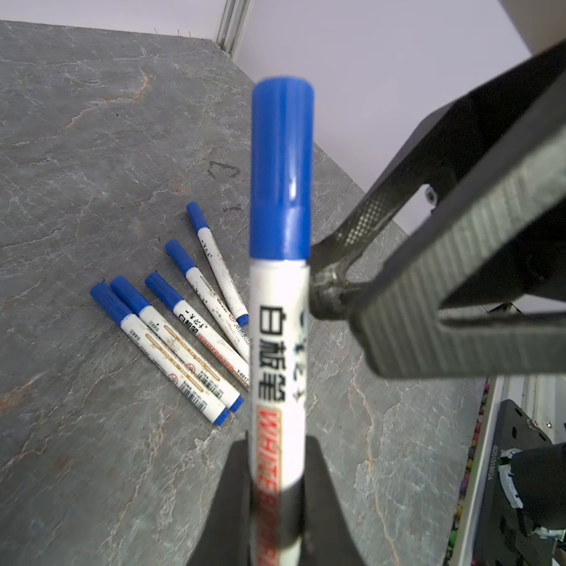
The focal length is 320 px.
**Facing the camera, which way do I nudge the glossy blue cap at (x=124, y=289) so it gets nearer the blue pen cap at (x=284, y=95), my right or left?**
Left.

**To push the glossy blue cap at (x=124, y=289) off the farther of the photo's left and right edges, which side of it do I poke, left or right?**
Left.

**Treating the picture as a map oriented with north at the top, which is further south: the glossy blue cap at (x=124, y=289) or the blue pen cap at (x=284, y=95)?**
The glossy blue cap.

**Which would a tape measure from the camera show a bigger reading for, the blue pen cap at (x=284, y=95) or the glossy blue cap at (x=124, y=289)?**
The glossy blue cap.

